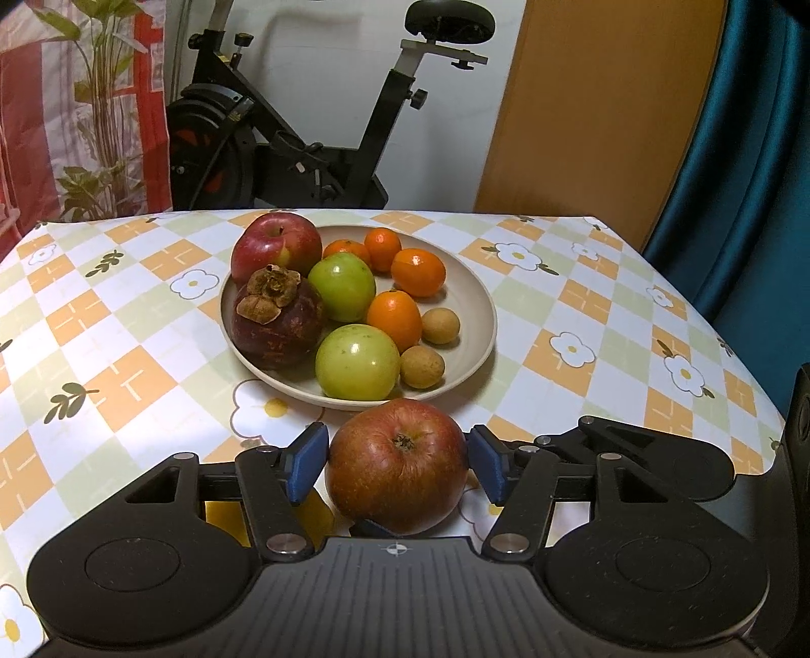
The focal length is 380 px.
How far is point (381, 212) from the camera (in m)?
0.40
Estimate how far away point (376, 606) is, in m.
0.04
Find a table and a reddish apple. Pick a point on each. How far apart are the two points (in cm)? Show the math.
Table: pixel (127, 374), depth ≈ 18.8 cm
Reddish apple: pixel (398, 476), depth ≈ 12.0 cm
Offset across the image ≈ 17.0 cm
Depth offset = 18.8 - 12.0 = 6.8 cm
Straight-line distance = sqrt(offset across the image^2 + depth offset^2) = sqrt(17.0^2 + 6.8^2) = 18.3 cm
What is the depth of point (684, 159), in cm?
39.7
